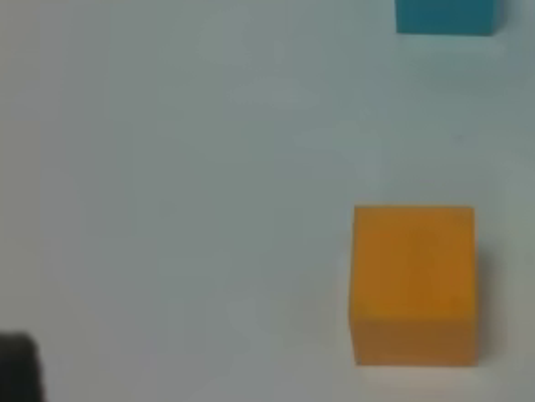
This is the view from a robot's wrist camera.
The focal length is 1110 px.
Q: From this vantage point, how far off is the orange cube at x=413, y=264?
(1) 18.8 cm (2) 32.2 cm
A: 2
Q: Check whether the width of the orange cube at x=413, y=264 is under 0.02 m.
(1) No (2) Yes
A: 1
